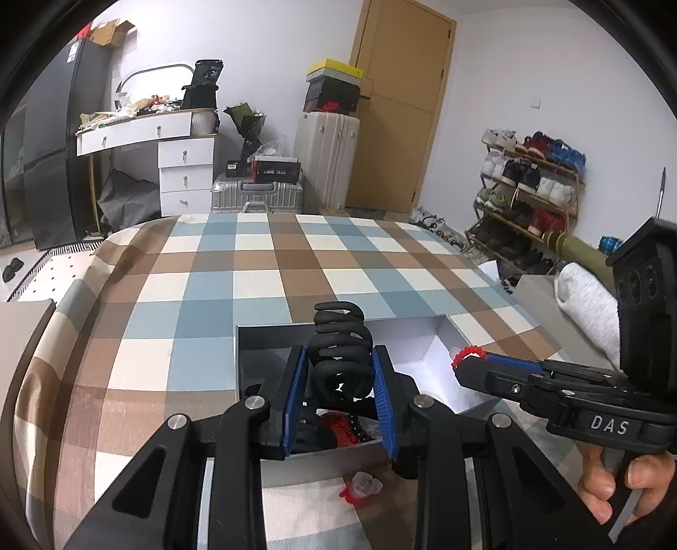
> Now determine: the checked bed at pixel (253, 262) or the open grey box at pixel (262, 334), which is farther from the camera?
My answer is the checked bed.
> What's farther from the viewpoint: point (452, 386) or point (306, 81)?
The farther one is point (306, 81).
> How much distance separates the camera from point (320, 353)?
It's about 108 millimeters away.
